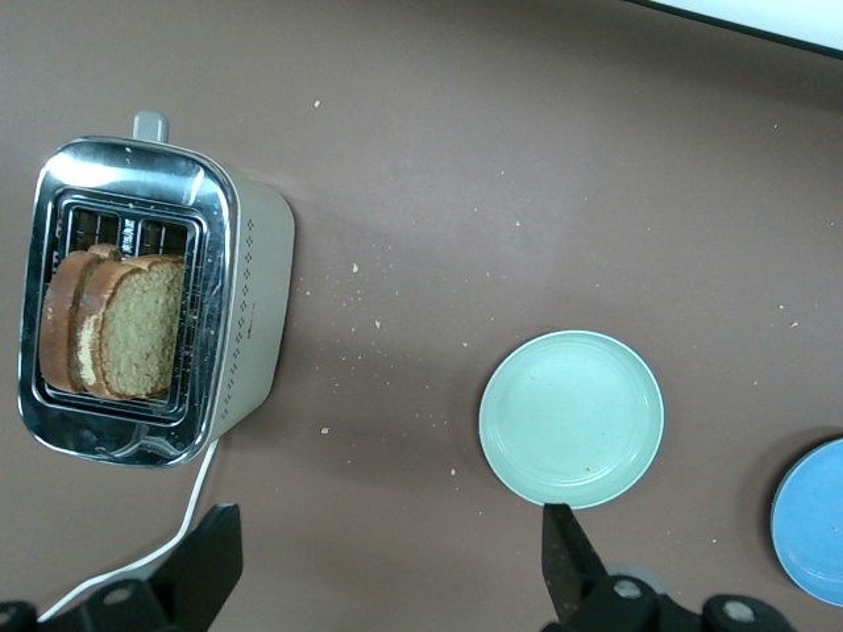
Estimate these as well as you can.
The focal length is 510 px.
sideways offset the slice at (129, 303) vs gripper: 196 mm to the left
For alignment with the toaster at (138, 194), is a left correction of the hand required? yes
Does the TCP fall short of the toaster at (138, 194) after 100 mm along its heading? yes
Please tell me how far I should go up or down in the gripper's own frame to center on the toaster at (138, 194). 137 mm up
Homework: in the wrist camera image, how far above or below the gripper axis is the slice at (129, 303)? 58 mm up
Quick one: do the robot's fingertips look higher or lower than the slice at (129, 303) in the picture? lower
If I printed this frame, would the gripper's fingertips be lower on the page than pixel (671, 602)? no
